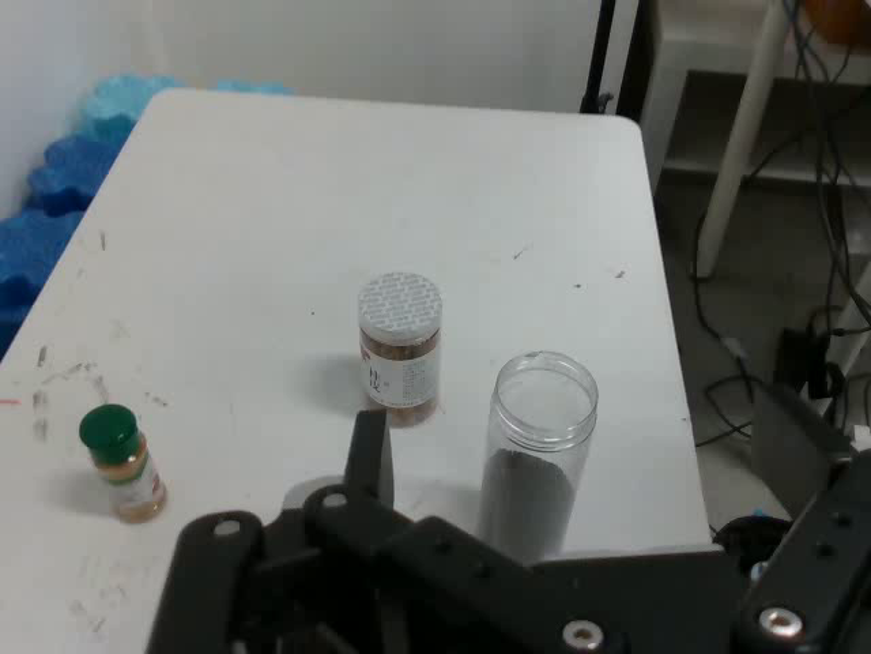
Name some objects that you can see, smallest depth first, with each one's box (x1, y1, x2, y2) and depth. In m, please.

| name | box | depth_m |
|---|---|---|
| clear plastic jar | [478, 352, 599, 564] | 0.478 |
| green cap spice bottle | [79, 405, 166, 523] | 0.550 |
| jar with white lid | [358, 272, 442, 426] | 0.604 |
| blue foam | [0, 305, 30, 360] | 0.845 |
| blue foam | [0, 210, 82, 308] | 0.904 |
| blue foam | [29, 135, 122, 217] | 0.983 |
| blue foam | [82, 75, 182, 142] | 1.069 |
| blue foam | [212, 80, 293, 95] | 1.137 |
| white side table | [641, 0, 871, 277] | 1.316 |

